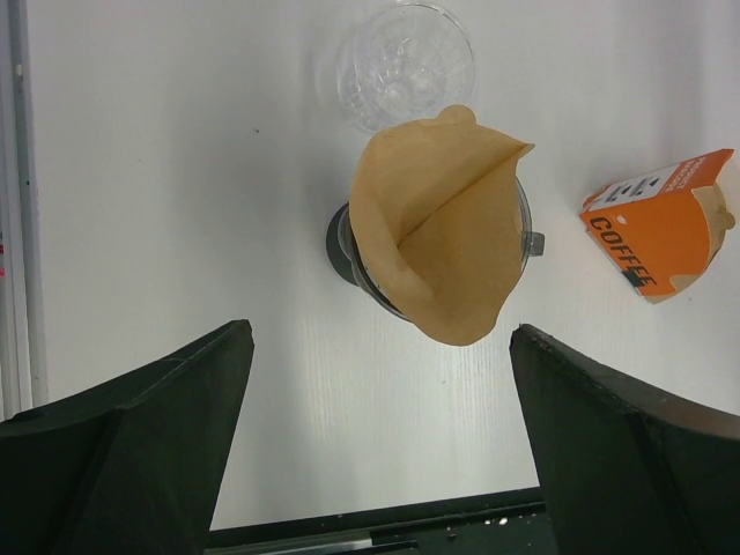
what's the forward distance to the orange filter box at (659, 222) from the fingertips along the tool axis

22.6 centimeters

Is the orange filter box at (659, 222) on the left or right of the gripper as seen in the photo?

right

